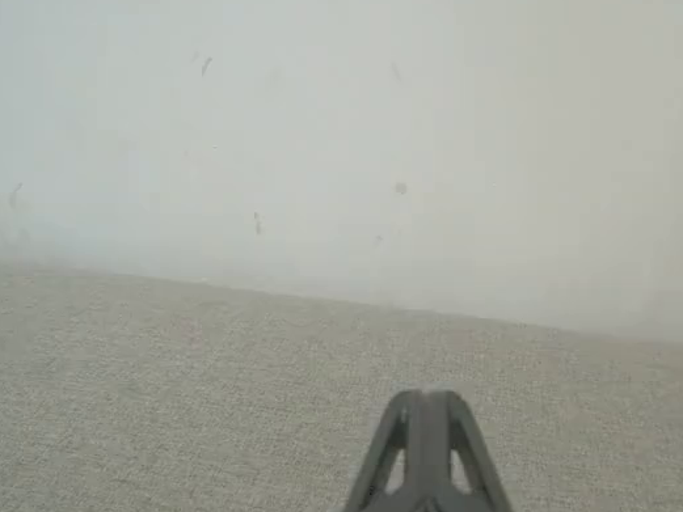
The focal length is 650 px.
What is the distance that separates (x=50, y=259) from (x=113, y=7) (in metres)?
0.252

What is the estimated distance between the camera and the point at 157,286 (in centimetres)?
48.8

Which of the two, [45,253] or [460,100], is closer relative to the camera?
[460,100]

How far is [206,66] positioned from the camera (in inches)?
21.16

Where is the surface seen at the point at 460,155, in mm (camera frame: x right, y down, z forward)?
(92, -76, 508)

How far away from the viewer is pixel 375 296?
1.916 ft

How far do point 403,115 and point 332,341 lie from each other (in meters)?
0.193

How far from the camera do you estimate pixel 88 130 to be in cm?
59.2

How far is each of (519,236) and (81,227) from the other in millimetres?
396

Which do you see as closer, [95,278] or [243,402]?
[243,402]

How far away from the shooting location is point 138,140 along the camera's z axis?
1.914ft

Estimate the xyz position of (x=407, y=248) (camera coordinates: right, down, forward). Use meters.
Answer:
(0.056, -0.007, 0.555)

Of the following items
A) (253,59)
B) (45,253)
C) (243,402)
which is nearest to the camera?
(243,402)

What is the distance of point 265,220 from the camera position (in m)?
0.584

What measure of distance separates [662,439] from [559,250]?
0.727 feet

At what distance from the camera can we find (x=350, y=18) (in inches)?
19.31

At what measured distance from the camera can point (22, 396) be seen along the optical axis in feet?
1.137

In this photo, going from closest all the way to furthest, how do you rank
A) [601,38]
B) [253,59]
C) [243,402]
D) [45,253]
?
1. [243,402]
2. [601,38]
3. [253,59]
4. [45,253]

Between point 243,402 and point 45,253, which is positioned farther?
point 45,253

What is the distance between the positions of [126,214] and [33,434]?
0.326 metres

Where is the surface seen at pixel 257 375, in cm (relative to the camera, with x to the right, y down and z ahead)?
(-4.7, 6.7, 36.7)

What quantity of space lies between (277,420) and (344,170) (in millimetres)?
264

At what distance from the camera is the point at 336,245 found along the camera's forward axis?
1.884 feet
